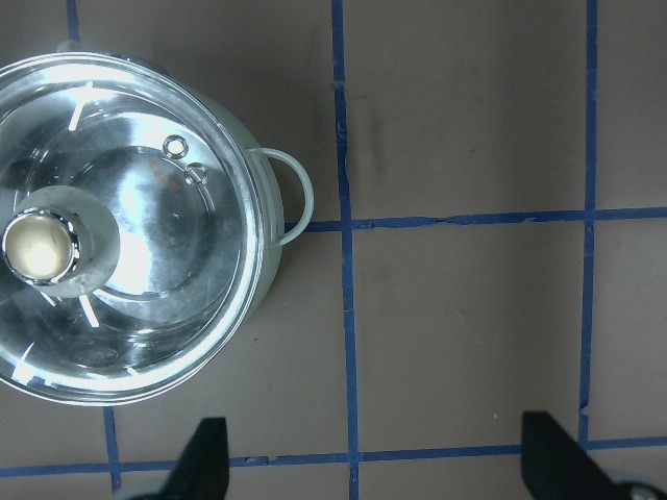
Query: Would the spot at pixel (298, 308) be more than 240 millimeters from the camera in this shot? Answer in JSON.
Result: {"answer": true}
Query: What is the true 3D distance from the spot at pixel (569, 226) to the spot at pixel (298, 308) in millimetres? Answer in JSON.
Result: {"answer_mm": 274}
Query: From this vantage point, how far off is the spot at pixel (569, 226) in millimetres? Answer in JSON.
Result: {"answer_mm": 465}
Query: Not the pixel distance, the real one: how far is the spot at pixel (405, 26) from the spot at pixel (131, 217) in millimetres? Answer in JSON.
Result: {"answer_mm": 296}
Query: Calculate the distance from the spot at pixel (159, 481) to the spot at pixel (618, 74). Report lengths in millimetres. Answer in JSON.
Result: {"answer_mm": 601}
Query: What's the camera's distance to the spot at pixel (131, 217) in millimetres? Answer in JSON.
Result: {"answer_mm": 403}
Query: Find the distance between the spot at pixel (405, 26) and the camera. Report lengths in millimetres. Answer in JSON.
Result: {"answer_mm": 441}
